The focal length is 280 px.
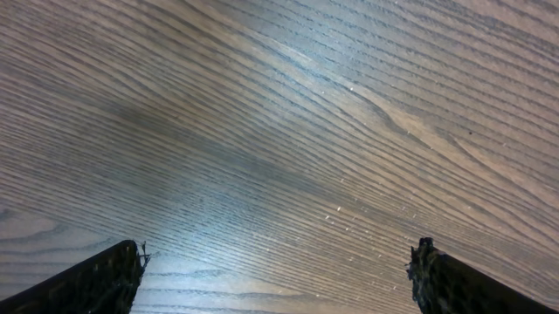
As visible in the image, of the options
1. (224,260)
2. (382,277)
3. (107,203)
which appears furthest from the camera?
(382,277)

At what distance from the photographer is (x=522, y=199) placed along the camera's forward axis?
0.239 meters

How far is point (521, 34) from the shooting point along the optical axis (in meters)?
0.196

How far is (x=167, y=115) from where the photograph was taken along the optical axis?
17.6 cm

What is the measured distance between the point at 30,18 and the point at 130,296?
15.9cm

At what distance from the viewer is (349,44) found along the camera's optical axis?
0.180 m

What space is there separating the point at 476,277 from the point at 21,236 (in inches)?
9.76

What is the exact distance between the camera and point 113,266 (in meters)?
0.081

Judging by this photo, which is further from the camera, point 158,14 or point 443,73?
point 443,73

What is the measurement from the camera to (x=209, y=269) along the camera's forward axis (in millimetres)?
213

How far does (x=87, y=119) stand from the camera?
0.556 feet

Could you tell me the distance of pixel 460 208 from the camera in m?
0.232

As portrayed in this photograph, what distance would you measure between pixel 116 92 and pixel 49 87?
0.036 m

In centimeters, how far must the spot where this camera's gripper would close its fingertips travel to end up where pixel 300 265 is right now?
14.0

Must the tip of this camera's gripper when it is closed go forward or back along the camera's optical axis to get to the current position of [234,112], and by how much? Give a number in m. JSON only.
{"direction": "forward", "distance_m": 0.086}

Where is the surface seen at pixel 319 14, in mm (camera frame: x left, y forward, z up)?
(-24, 172, 87)

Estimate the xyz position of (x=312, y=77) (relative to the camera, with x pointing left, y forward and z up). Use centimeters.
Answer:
(-2.0, 18.2, 5.2)

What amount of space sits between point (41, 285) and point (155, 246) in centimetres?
14.5

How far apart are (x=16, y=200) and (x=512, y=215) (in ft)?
1.224

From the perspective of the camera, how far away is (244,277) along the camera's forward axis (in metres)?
0.220

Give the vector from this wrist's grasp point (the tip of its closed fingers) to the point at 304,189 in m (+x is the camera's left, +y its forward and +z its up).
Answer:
(-0.018, 0.110, 0.010)

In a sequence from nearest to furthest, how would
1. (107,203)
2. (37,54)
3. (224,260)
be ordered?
(37,54) → (107,203) → (224,260)

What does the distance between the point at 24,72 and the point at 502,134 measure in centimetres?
32.2

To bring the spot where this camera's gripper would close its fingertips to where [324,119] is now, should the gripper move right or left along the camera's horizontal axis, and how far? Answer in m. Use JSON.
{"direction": "right", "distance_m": 0.031}

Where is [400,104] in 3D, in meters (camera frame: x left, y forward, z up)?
(-0.084, 0.197, 0.037)

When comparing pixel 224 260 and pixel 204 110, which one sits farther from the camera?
pixel 224 260
